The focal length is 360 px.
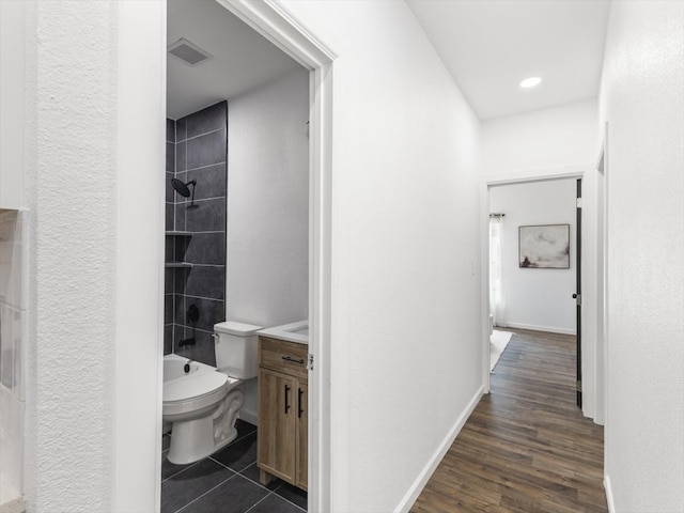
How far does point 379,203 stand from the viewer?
5.33ft

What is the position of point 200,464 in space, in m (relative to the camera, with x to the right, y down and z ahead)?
(-0.89, 1.31, 2.27)

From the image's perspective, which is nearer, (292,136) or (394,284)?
(394,284)

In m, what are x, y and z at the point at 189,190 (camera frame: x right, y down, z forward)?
(-1.33, -0.58, 3.16)

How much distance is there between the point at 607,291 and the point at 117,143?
2377mm

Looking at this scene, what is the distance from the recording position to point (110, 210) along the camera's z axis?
26.9 inches

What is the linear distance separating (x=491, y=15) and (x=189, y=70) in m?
1.93

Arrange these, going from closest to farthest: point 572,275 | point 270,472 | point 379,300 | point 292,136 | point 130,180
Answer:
point 130,180 → point 379,300 → point 270,472 → point 292,136 → point 572,275

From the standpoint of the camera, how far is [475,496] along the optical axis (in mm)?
1981

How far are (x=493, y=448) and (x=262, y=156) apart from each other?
264cm

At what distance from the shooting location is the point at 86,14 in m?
0.65

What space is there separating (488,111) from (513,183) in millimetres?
696

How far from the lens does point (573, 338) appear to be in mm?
5621

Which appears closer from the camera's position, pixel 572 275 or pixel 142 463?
pixel 142 463

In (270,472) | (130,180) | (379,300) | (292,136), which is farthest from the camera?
(292,136)

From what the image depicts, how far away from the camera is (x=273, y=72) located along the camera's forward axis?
2.54m

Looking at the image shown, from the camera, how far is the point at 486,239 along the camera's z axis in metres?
3.46

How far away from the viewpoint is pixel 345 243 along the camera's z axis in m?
1.37

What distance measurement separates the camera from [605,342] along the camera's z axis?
227cm

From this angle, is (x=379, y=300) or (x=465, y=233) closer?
(x=379, y=300)

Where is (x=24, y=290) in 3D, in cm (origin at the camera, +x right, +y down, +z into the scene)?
(-52, 5, 59)

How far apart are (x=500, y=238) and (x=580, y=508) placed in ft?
17.1

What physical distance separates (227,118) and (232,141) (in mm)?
213
